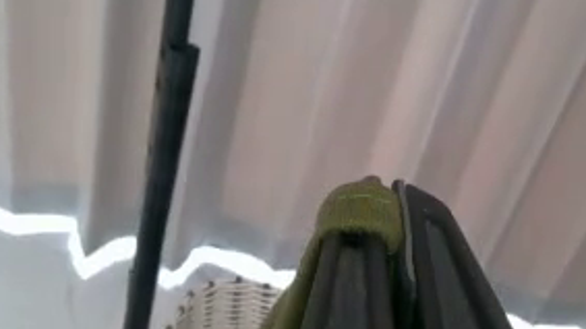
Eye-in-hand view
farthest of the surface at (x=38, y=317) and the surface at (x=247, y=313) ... the surface at (x=38, y=317)
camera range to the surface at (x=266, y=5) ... 1.139 m
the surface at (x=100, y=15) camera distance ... 1.160 m
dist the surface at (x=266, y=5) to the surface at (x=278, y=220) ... 0.422 m
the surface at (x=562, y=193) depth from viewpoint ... 1.279 m
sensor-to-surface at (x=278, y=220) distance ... 1.338 m
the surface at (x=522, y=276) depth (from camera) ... 1.379 m
